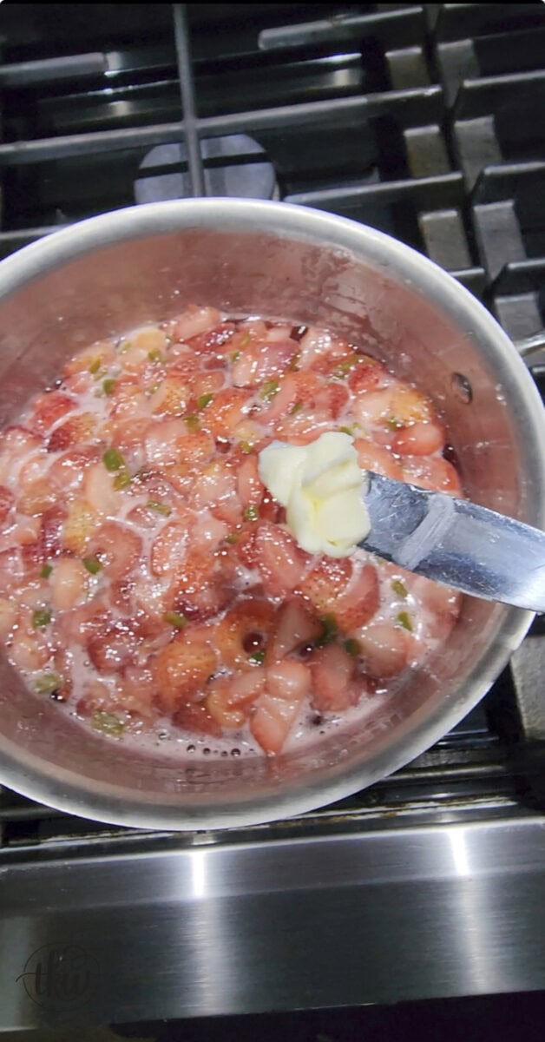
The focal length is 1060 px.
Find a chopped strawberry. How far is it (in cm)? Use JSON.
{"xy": [182, 671], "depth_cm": 39.1}
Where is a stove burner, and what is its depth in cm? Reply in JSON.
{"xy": [218, 171], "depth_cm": 47.2}
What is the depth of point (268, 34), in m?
0.474
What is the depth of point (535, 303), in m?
0.425
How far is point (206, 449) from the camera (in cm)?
43.0
